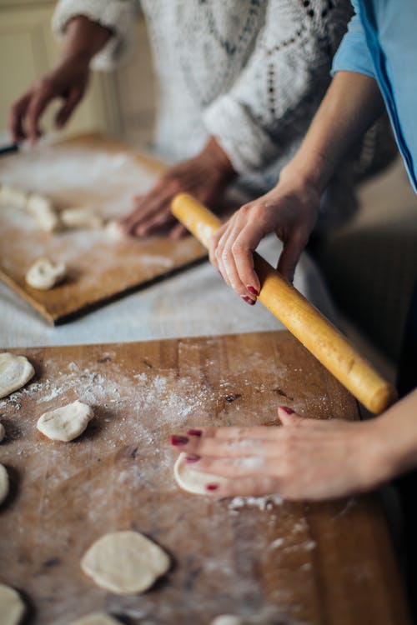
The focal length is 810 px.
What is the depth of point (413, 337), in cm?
91.0
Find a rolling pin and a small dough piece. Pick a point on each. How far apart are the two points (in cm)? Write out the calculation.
Rolling pin: pixel (298, 317), depth ≈ 73.3 cm
Small dough piece: pixel (125, 562), depth ≈ 62.8 cm
Offset across the image ≈ 24.1 cm
Depth offset = 73.3 − 62.8 = 10.5 cm
Total distance = √(offset across the image² + depth offset²) = √(24.1² + 10.5²) = 26.3 cm
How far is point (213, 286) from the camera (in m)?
0.930
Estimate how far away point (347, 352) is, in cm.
69.1
